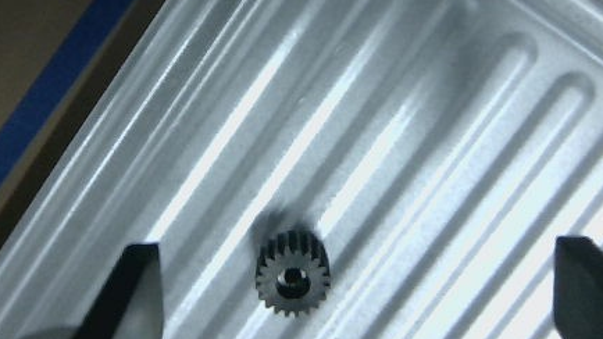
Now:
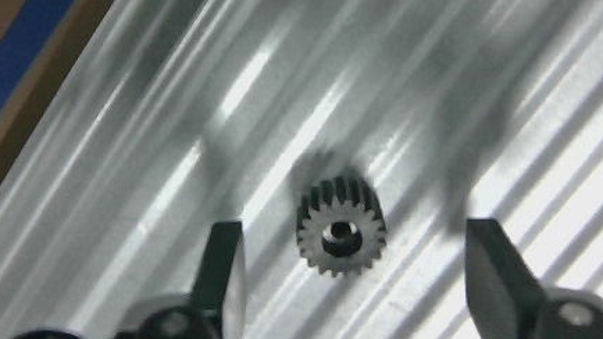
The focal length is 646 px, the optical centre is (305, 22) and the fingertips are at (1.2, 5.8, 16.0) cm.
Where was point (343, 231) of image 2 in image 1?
[295, 276]
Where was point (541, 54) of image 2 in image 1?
[453, 128]
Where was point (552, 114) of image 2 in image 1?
[465, 177]
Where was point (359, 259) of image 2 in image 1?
[307, 300]
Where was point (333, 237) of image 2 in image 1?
[286, 282]
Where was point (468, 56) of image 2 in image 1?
[396, 129]
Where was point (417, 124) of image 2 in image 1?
[356, 186]
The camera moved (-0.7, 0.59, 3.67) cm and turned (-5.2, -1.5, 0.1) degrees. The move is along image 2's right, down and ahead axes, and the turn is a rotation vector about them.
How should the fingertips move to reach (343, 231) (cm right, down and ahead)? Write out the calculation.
Same point in image 1: (295, 276)
Lens distortion: small
Without the rotation = (295, 276) rotated by (5.2, 1.5, -0.1) degrees = (312, 210)
Parallax in x = 312 − 343 = -31 px
Pixels from centre = 312 − 305 = 7 px
Depth = (focal length × move right − pixels from centre × move ahead) / parallax = (646 × (-0.7) − 7 × 3.67) / (-31) = (-452.2 − 25.69) / (-31) = -477.89 / (-31) = 15.4 cm
Right of the camera = (x − centre x) × depth / focal length = (343 − 305) × 15.4 / 646 = 0.9 cm
Down from the camera = (y − centre y) × depth / focal length = (231 − 22) × 15.4 / 646 = 5.0 cm
From the fingertips = (right, down, depth) − fingertips = (0.9, 5.0, 15.4) − (1.2, 5.8, 16.0) = (-0.3, -0.8, -0.6) cm
Between the fingers? yes
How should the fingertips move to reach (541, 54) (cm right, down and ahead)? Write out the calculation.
Same point in image 1: (453, 128)
Lens distortion: small
Without the rotation = (453, 128) rotated by (5.2, 1.5, -0.1) degrees = (469, 69)
Parallax in x = 469 − 541 = -72 px
Pixels from centre = 469 − 305 = 164 px
Depth = (focal length × move right − pixels from centre × move ahead) / parallax = (646 × (-0.7) − 164 × 3.67) / (-72) = (-452.2 − 601.88) / (-72) = -1054.08 / (-72) = 14.6 cm
Right of the camera = (x − centre x) × depth / focal length = (541 − 305) × 14.6 / 646 = 5.3 cm
Down from the camera = (y − centre y) × depth / focal length = (54 − 22) × 14.6 / 646 = 0.7 cm
From the fingertips = (right, down, depth) − fingertips = (5.3, 0.7, 14.6) − (1.2, 5.8, 16.0) = (4.1, -5.1, -1.4) cm
Between the fingers? no
